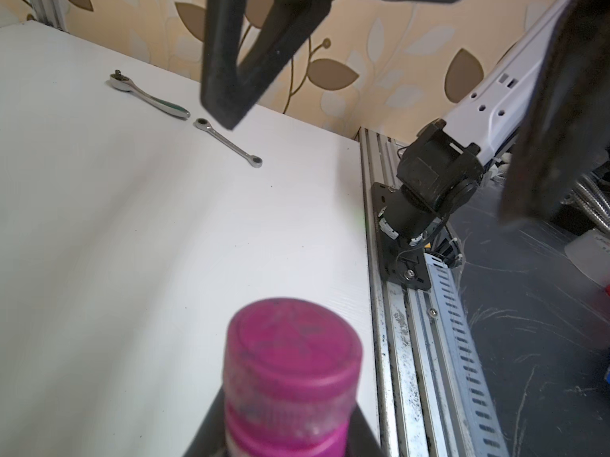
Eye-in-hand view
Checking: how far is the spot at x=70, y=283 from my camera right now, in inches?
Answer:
8.9 inches
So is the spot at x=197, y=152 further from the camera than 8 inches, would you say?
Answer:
Yes
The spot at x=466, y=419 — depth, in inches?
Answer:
10.9 inches
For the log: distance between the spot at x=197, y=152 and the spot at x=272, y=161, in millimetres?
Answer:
119 millimetres
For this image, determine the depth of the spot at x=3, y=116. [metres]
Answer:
0.316 metres
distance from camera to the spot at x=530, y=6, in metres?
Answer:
0.491 metres
